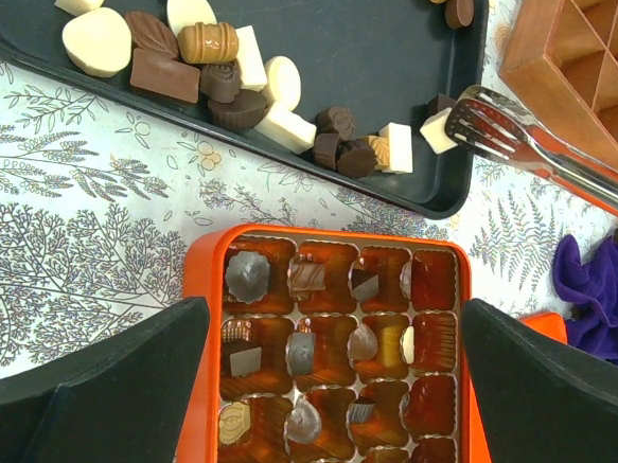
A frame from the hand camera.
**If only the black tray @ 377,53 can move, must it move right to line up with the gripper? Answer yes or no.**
no

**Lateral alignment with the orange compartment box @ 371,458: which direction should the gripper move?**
right

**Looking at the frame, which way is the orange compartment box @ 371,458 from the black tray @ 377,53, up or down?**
down

